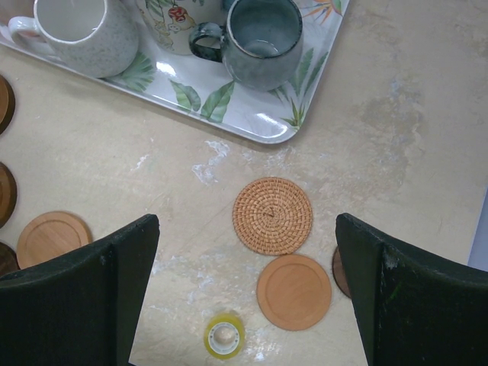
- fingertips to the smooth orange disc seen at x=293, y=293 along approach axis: 0.05 m
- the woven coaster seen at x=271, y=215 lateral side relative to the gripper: right
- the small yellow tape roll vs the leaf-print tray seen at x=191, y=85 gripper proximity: the small yellow tape roll
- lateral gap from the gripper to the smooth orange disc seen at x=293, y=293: right 0.06 m
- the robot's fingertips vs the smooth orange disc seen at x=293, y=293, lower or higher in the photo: higher
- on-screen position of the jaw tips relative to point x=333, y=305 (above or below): above
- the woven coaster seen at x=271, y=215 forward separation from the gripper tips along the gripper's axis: 0.13 m
